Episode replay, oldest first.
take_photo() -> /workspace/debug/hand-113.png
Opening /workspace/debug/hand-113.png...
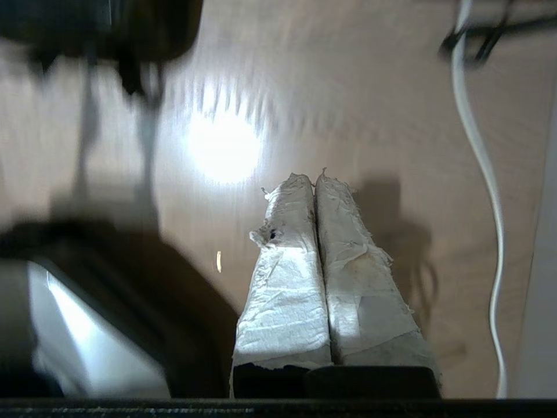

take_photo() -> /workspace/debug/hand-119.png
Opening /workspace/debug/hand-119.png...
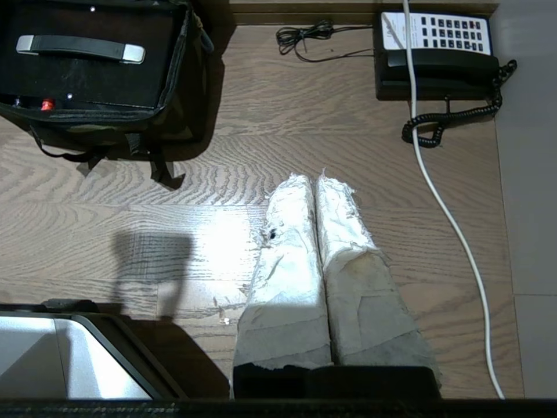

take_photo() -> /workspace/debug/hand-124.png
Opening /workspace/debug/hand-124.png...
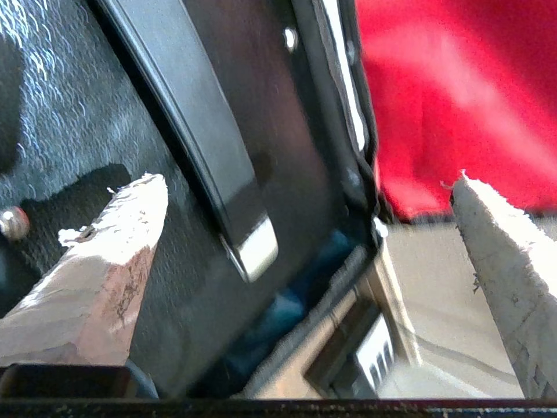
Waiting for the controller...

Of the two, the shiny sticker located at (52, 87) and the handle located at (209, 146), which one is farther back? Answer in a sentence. The handle is farther.
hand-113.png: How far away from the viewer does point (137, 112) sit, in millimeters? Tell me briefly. About 568 millimeters.
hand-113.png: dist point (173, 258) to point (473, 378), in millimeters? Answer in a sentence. My estimate is 532 millimeters.
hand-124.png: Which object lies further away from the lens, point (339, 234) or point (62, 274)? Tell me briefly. point (339, 234)
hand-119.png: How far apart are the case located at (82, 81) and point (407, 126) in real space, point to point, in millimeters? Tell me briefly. ~541 millimeters
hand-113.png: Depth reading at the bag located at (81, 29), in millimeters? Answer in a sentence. It's 410 millimeters away.
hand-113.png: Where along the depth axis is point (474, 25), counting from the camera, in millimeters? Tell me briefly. 530 millimeters.
